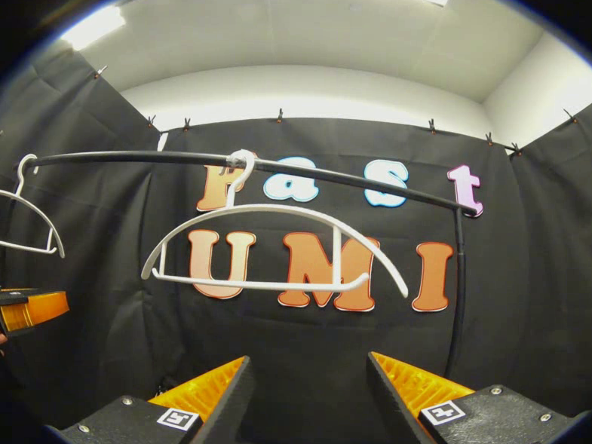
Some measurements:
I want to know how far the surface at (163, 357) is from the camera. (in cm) That's 94.3 centimeters.
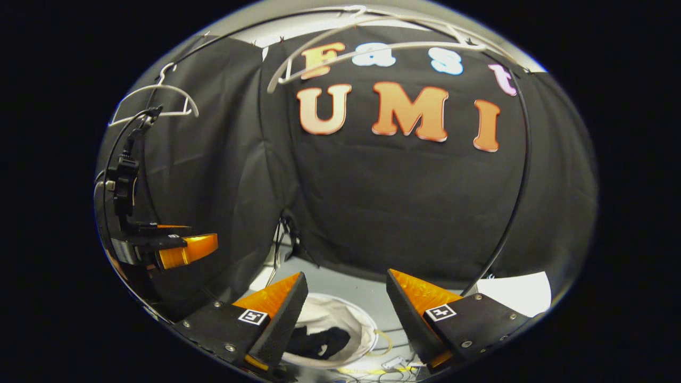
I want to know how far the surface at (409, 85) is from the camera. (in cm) That's 67.0 centimeters.
